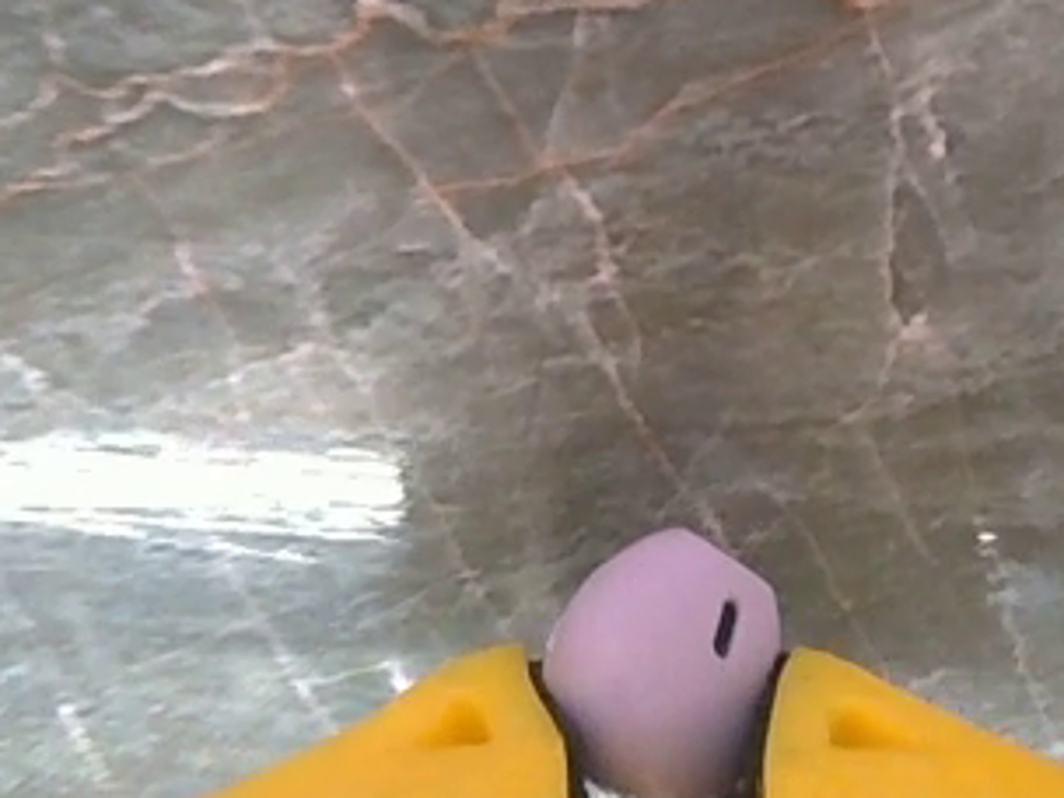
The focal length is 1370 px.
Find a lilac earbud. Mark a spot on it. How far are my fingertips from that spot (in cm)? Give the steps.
Where the fingertips would meet: pixel (684, 730), depth ≈ 9.3 cm
Lilac earbud: pixel (659, 649), depth ≈ 8.3 cm
Ahead = object depth - fingertip depth = 8.3 - 9.3 = -1.0 cm
Right of the fingertips ≈ -0.2 cm
Down from the fingertips ≈ -0.9 cm
Total distance = √(ahead² + right² + down²) = √((-1.0)² + (-0.2)² + (-0.9)²) = 1.4 cm
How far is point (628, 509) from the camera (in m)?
0.10
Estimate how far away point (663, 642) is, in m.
0.08
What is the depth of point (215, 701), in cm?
10.7
